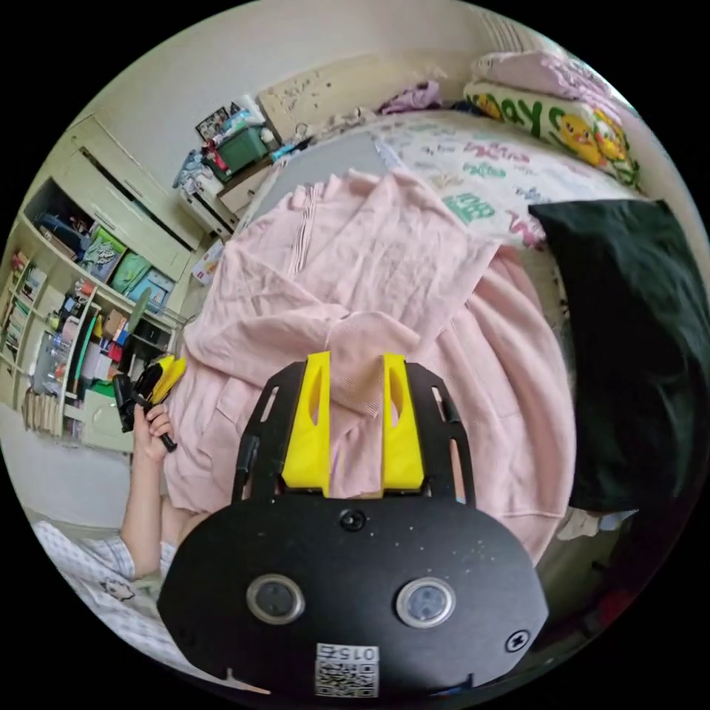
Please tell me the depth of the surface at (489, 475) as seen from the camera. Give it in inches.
6.3 inches
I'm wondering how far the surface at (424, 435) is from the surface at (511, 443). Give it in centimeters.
17.6 centimeters
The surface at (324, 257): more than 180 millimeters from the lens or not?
yes
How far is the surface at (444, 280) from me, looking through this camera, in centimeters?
24.9 centimeters
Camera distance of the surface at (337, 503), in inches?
1.9 inches
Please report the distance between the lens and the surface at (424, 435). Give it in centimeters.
7.2 centimeters
